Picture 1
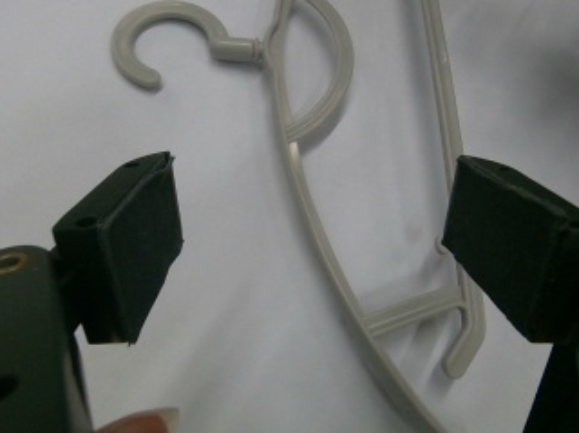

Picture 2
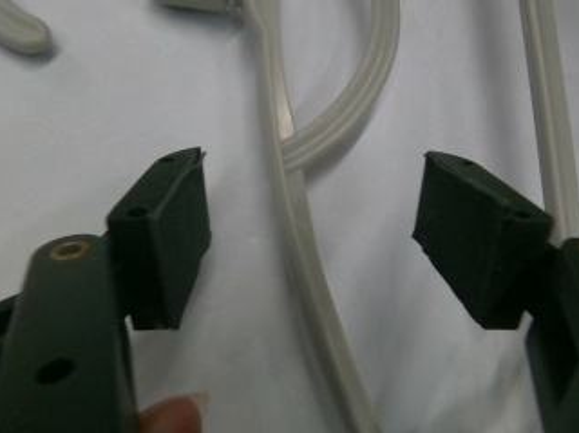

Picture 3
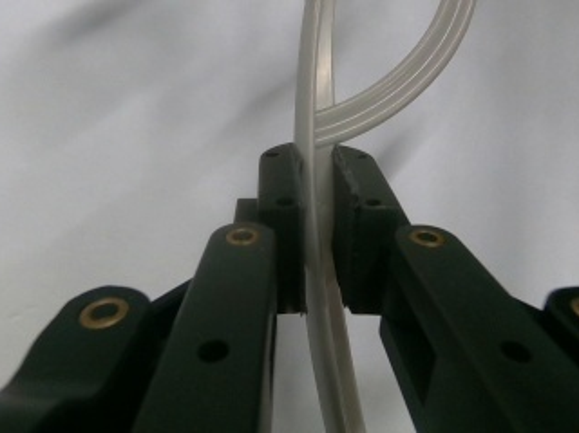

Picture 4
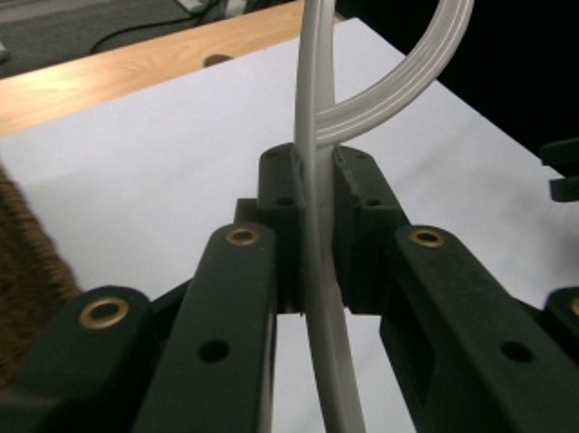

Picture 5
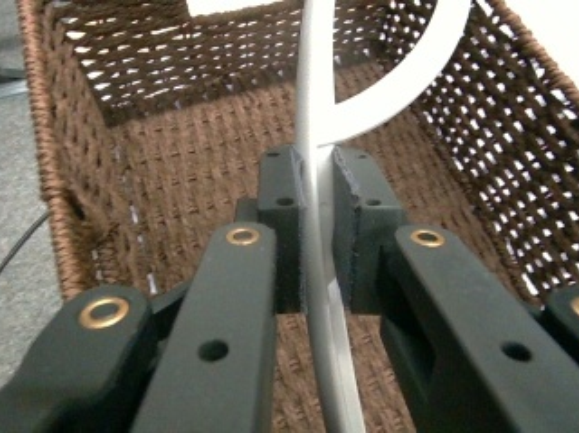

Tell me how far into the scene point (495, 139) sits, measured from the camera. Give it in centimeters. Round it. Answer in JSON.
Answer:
{"result_cm": 27}
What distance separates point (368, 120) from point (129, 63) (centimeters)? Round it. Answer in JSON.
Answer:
{"result_cm": 24}
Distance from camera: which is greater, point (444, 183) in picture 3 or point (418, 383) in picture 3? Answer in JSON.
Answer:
{"result": "point (444, 183) in picture 3"}
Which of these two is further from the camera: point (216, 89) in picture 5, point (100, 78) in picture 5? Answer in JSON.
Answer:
{"result": "point (216, 89) in picture 5"}
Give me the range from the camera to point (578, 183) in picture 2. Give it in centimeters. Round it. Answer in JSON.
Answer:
{"result_cm": 16}
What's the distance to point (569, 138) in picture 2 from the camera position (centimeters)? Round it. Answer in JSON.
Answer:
{"result_cm": 16}
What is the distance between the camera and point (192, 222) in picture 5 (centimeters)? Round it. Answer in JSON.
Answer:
{"result_cm": 28}
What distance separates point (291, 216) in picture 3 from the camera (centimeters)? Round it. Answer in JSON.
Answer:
{"result_cm": 9}
